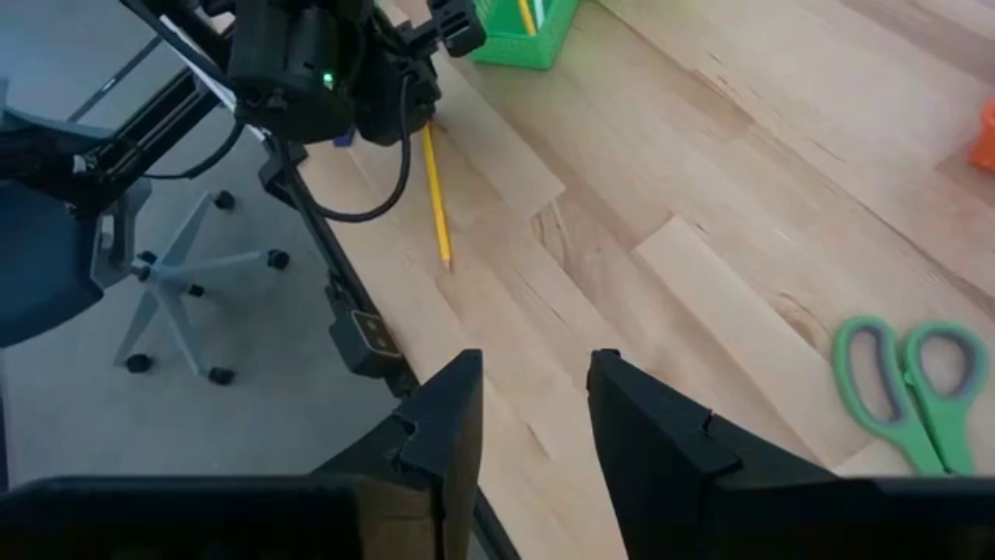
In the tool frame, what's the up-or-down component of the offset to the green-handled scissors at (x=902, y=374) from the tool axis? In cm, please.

down 10.1 cm

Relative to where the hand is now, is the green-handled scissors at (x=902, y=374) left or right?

right

